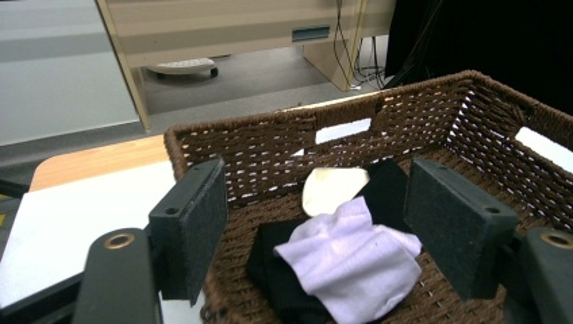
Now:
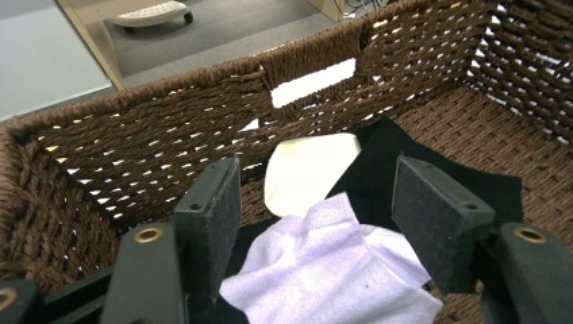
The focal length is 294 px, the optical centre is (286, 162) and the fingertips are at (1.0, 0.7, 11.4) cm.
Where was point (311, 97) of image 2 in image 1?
[340, 140]
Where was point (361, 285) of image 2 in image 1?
[372, 243]
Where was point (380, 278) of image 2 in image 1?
[384, 240]
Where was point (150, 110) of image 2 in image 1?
[245, 132]
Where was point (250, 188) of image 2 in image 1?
[289, 198]
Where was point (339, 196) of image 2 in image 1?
[359, 199]
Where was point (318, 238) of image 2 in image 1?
[344, 222]
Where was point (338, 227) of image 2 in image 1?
[358, 217]
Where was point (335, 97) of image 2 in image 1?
[355, 142]
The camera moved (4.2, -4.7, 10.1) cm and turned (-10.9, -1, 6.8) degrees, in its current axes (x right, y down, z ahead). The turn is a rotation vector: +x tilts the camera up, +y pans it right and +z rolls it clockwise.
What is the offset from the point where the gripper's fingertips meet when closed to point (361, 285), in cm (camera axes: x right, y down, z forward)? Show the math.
In image 1: (372, 243)
Lens distortion: small
Without the rotation = (372, 243) rotated by (10.9, 1, -6.8) degrees = (380, 175)
Disparity in y = 175 − 285 = -110 px
Pixels from centre = 175 − 162 = 13 px
Depth = (focal length × move down − pixels from centre × move ahead) / disparity = (294 × (-4.7) − 13 × 10.1) / (-110) = (-1381.8 − 131.3) / (-110) = -1513.1 / (-110) = 13.8 cm
Right of the camera = (x − centre x) × depth / focal length = (361 − 286) × 13.8 / 294 = 3.5 cm
Down from the camera = (y − centre y) × depth / focal length = (285 − 162) × 13.8 / 294 = 5.8 cm
Offset = (right, down, depth) − fingertips = (3.5, 5.8, 13.8) − (1.0, 0.7, 11.4) = (2.5, 5.1, 2.4) cm
Between the fingers? no
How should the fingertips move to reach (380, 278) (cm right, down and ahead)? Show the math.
In image 1: (384, 240)
Lens distortion: small
Without the rotation = (384, 240) rotated by (10.9, 1, -6.8) degrees = (392, 171)
Disparity in y = 171 − 278 = -107 px
Pixels from centre = 171 − 162 = 9 px
Depth = (focal length × move down − pixels from centre × move ahead) / disparity = (294 × (-4.7) − 9 × 10.1) / (-107) = (-1381.8 − 90.9) / (-107) = -1472.7 / (-107) = 13.8 cm
Right of the camera = (x − centre x) × depth / focal length = (380 − 286) × 13.8 / 294 = 4.4 cm
Down from the camera = (y − centre y) × depth / focal length = (278 − 162) × 13.8 / 294 = 5.4 cm
Offset = (right, down, depth) − fingertips = (4.4, 5.4, 13.8) − (1.0, 0.7, 11.4) = (3.4, 4.7, 2.4) cm
Between the fingers? no
